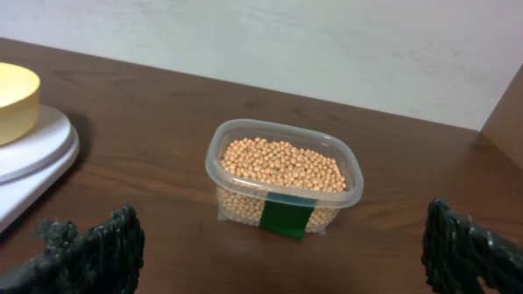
Is the closest approach of the TCP's axis to the tub near (349, 193) within 4 cm?
a. No b. Yes
a.

How far ahead of your fingertips is the tub near (349, 193), counting only the way the gripper faces?
a. 14.7 cm b. 21.5 cm
a.

